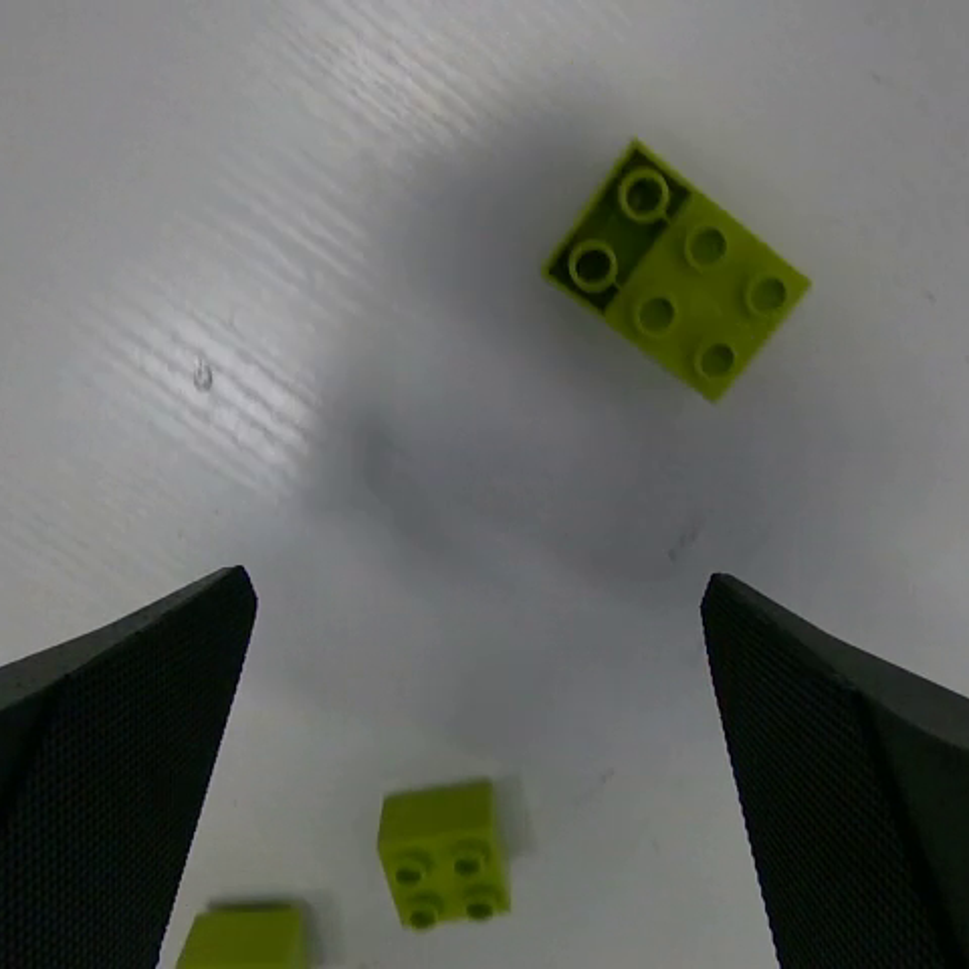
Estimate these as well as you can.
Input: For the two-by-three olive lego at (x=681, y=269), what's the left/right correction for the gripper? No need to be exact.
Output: About 38 millimeters to the right.
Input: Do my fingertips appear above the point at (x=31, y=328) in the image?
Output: No.
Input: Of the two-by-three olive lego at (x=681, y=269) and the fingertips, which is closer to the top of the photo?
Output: The two-by-three olive lego at (x=681, y=269) is closer to the top edge than the fingertips.
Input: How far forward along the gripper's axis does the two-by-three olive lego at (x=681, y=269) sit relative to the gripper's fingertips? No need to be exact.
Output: 46 millimeters or so.
